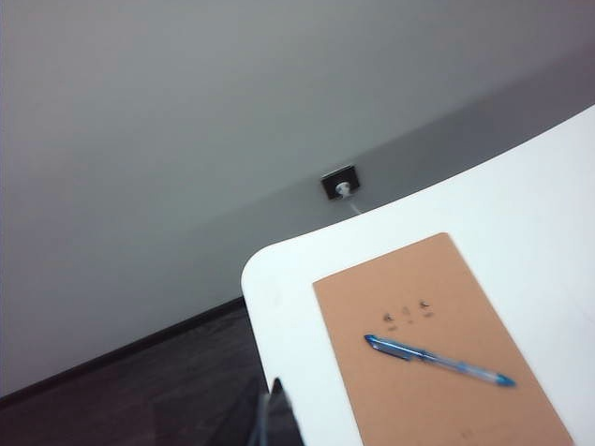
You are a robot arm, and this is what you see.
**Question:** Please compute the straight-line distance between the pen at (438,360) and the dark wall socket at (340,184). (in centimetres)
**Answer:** About 65.3 centimetres.

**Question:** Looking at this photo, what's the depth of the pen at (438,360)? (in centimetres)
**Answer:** About 44.2 centimetres.

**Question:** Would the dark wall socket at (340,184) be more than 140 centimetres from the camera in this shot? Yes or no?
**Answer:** No.

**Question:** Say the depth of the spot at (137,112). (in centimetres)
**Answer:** About 75.4 centimetres.

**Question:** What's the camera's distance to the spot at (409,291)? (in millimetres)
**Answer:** About 498 millimetres.

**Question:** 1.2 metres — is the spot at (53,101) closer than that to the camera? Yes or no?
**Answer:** Yes.

